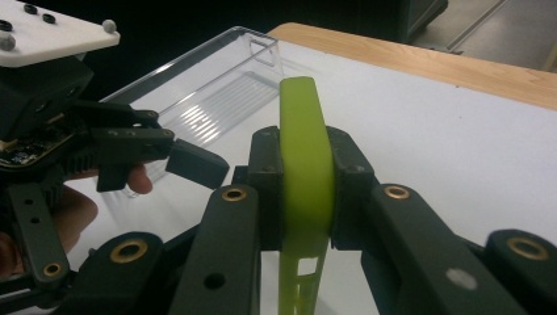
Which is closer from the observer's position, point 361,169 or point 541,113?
point 361,169

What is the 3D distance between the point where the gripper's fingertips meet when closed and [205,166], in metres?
0.095

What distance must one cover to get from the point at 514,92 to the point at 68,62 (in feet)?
1.454

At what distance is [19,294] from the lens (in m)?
0.098

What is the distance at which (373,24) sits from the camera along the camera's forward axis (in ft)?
4.771

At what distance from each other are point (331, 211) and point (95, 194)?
35.3cm

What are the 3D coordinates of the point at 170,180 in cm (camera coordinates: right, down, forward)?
(-12.7, 2.7, 33.6)

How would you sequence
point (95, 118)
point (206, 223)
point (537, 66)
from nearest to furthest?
point (206, 223)
point (95, 118)
point (537, 66)

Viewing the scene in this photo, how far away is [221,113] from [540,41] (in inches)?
77.29

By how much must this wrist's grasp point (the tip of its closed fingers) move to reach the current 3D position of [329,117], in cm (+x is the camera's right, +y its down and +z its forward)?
(5.4, -5.6, 24.1)

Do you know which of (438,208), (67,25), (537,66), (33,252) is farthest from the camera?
(537,66)

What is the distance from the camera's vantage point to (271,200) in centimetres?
7.9

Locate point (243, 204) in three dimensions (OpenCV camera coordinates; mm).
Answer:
(-8, 11, 69)

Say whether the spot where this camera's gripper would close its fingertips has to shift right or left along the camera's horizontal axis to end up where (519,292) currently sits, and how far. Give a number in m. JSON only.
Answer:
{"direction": "right", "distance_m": 0.034}

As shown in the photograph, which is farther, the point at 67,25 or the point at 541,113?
the point at 541,113

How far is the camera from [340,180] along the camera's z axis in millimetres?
79

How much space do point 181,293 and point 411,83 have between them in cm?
39.0

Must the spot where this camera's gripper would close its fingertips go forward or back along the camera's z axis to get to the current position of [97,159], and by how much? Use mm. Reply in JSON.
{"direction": "forward", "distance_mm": 47}

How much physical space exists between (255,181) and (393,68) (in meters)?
0.418

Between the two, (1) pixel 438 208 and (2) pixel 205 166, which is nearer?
(2) pixel 205 166

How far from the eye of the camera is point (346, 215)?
0.266ft

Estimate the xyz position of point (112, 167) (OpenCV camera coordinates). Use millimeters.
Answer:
(-101, 6, 173)

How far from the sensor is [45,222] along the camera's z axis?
4.54 inches

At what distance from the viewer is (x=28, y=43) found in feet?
0.366

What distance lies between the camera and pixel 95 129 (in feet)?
0.534

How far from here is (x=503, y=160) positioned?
26.1 centimetres

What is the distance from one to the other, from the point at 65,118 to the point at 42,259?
8.1cm
